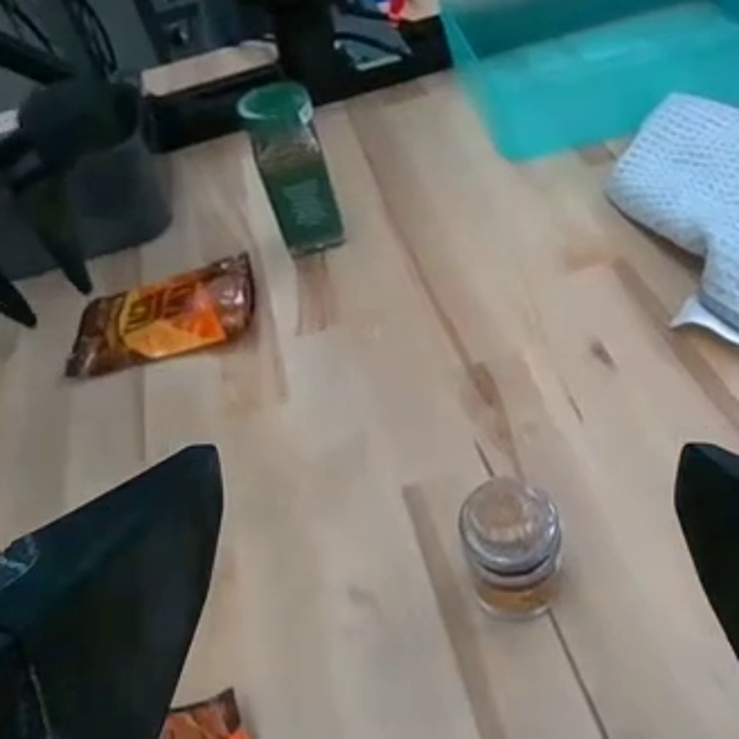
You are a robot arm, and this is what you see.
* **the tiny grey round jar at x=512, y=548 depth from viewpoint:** 0.279 metres
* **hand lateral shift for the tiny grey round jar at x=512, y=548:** Right by 0.032 metres
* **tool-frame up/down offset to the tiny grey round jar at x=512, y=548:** Down by 0.110 metres
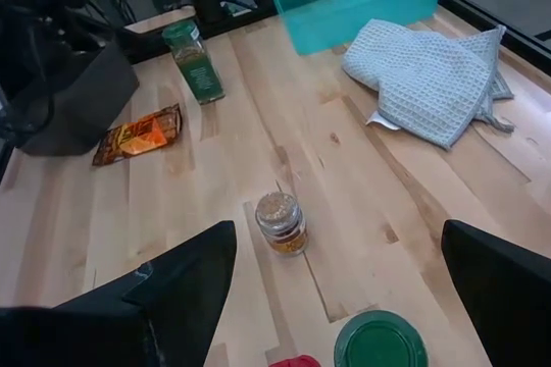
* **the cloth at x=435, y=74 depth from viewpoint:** 0.406 metres
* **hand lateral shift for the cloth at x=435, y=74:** Right by 0.134 metres
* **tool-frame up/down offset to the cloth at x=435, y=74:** Up by 0.036 metres
